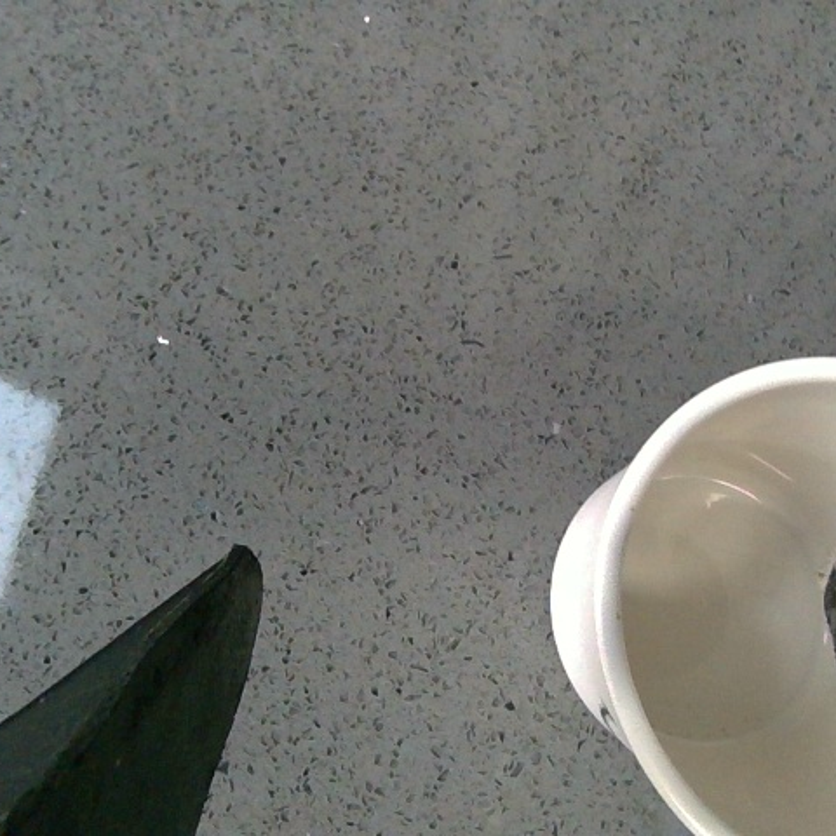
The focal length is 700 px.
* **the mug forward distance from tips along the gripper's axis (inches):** 2
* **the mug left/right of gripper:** right
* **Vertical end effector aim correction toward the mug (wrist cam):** down
